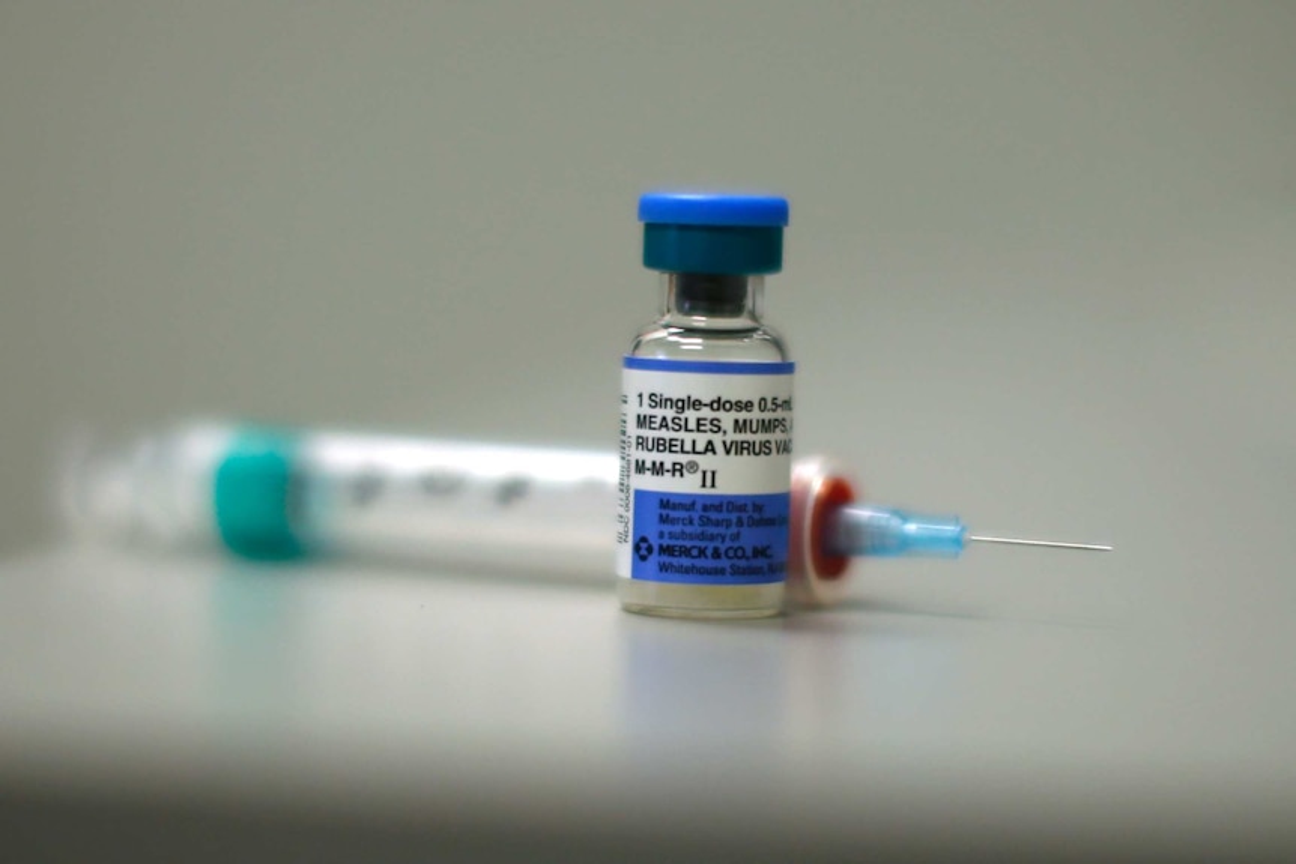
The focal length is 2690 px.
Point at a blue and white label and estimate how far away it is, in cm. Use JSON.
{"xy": [704, 472], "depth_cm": 25.0}
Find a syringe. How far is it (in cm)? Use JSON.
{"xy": [438, 507], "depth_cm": 28.2}
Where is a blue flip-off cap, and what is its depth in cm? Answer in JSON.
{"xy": [713, 232], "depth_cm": 24.7}
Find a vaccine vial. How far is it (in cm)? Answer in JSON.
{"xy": [707, 415], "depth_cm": 24.9}
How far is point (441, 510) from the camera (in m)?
0.282
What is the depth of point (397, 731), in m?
0.216
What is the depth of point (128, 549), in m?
0.301
